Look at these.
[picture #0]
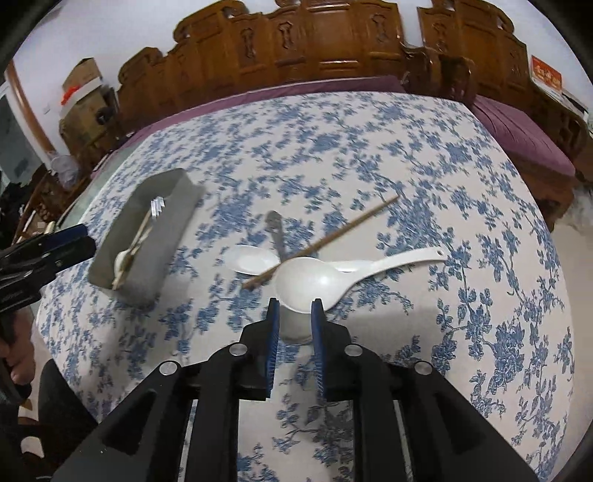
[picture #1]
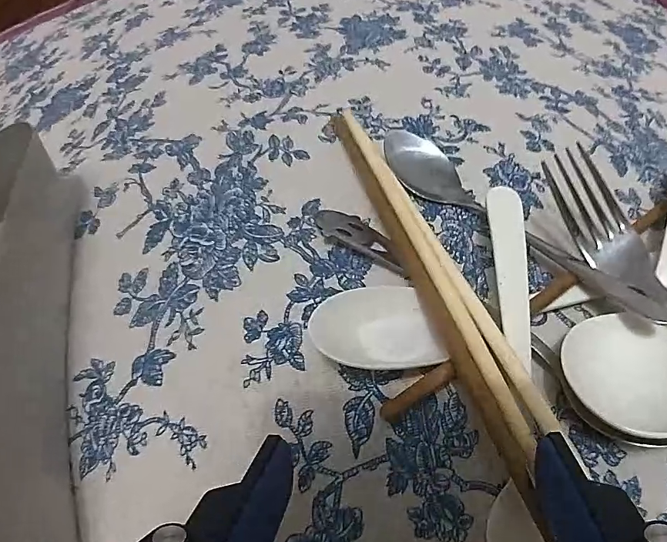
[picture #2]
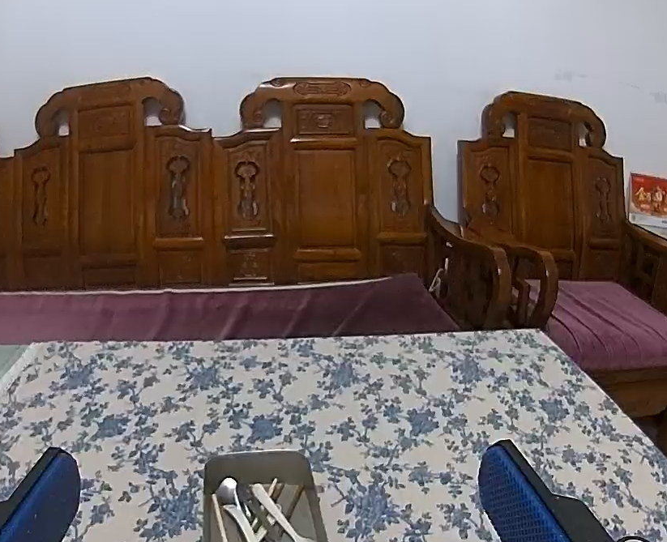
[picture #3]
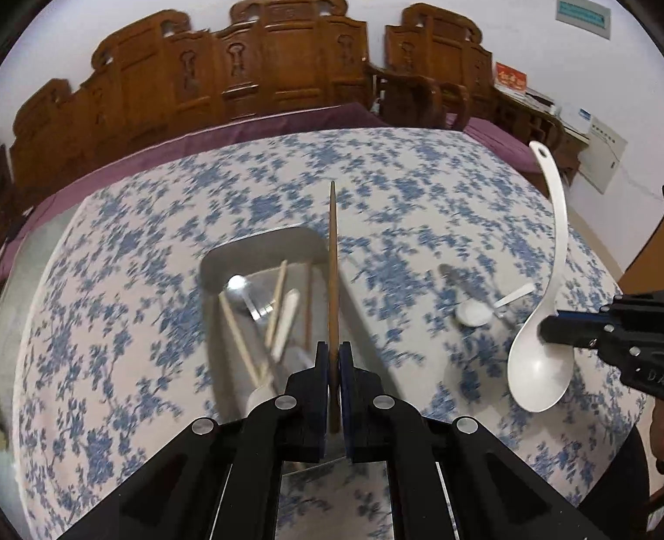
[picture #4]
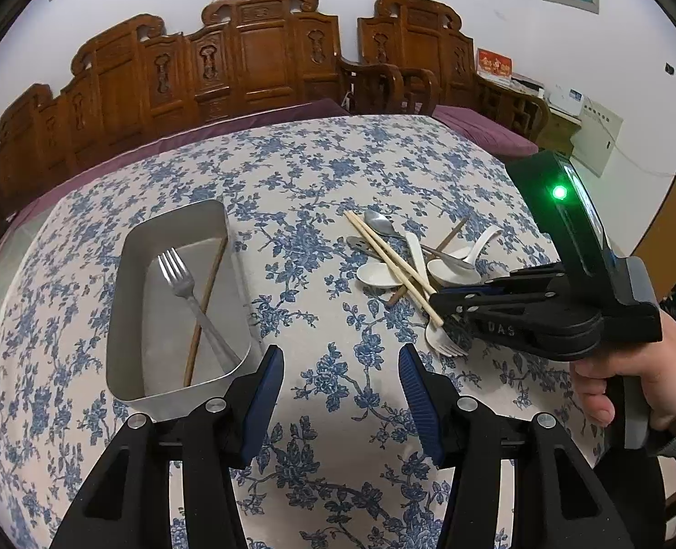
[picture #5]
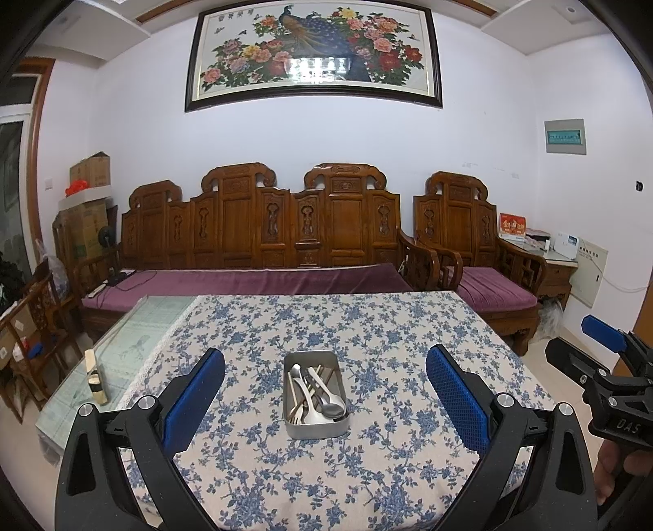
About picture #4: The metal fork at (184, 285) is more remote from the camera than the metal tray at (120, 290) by six centimetres.
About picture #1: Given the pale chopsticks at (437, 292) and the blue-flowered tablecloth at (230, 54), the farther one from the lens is the blue-flowered tablecloth.
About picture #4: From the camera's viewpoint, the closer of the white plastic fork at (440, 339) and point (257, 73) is the white plastic fork at (440, 339).
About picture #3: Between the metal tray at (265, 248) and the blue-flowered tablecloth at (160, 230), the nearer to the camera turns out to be the metal tray.
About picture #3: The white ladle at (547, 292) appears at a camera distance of twelve centimetres.
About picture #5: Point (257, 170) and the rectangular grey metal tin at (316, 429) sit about one hundred fifty-one centimetres from each other.
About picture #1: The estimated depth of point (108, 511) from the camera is thirteen centimetres.
